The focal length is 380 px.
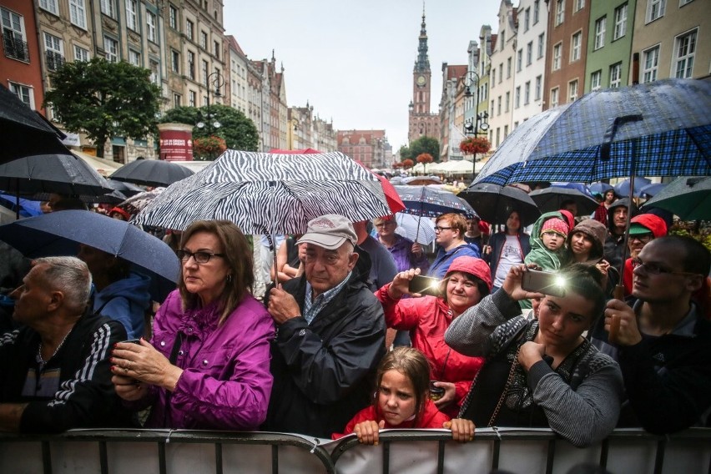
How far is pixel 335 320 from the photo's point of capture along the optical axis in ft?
6.30

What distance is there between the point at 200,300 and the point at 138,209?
4402mm

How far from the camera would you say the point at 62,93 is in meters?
14.4

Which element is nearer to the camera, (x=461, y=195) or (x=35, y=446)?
(x=35, y=446)

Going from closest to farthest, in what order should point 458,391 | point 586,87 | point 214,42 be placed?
point 458,391
point 586,87
point 214,42

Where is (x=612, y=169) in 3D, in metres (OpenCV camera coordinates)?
(1.72, -0.45, 2.54)

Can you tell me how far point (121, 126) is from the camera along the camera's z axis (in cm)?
1535

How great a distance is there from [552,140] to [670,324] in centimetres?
109

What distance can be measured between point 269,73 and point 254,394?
73735 mm

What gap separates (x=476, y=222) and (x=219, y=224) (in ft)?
17.6

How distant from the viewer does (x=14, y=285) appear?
280 centimetres

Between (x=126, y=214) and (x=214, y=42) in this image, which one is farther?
(x=214, y=42)

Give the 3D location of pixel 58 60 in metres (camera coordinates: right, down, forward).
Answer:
(-14.85, -8.84, 18.89)

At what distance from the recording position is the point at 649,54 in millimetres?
16172

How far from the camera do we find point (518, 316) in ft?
6.26

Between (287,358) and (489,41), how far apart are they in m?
44.6

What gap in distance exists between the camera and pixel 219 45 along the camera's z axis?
42031 mm

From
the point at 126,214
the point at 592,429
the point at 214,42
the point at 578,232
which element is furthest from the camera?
the point at 214,42

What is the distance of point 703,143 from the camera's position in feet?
6.82

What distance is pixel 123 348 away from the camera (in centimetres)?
154

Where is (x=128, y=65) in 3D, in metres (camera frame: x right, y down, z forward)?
(-9.23, -6.96, 15.32)

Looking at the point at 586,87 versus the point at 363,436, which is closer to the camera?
the point at 363,436

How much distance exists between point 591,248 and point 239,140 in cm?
3055
